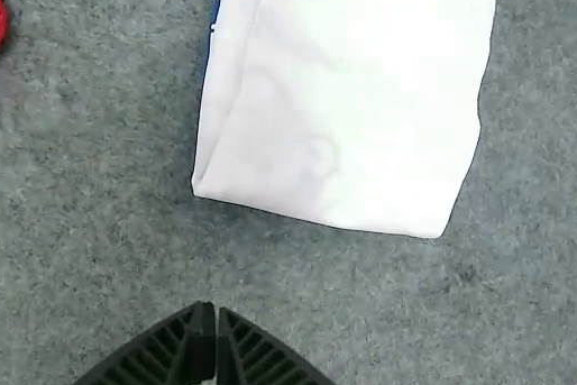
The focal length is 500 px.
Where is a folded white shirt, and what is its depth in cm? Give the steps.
Pixel: (351, 91)
Endpoints: (205, 72), (477, 106)
Apparent size = sqrt((477 - 205)^2 + (106 - 72)^2) = 274 px
Actual size: about 15.1 cm
Depth = focal length * actual size / apparent size = 500 * 15.1 / 274 = 27.6 cm
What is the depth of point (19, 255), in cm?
27.4
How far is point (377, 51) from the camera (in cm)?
27.1
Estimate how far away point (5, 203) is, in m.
0.275
